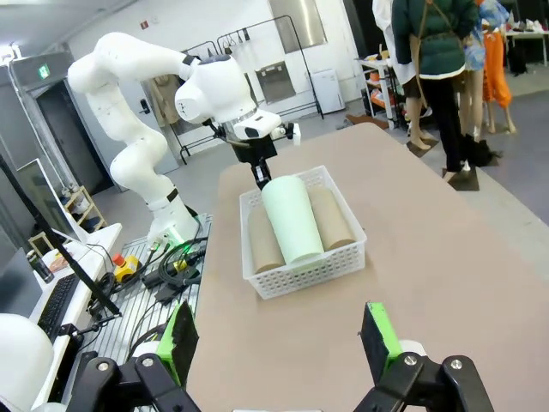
closer one (the spot at pixel [10, 225], the basket at [309, 270]) ... the basket at [309, 270]
closer one (the spot at pixel [205, 63], the spot at pixel [114, 28]) ... the spot at pixel [205, 63]
closer one (the spot at pixel [349, 68], the spot at pixel [272, 305]) ... the spot at pixel [272, 305]
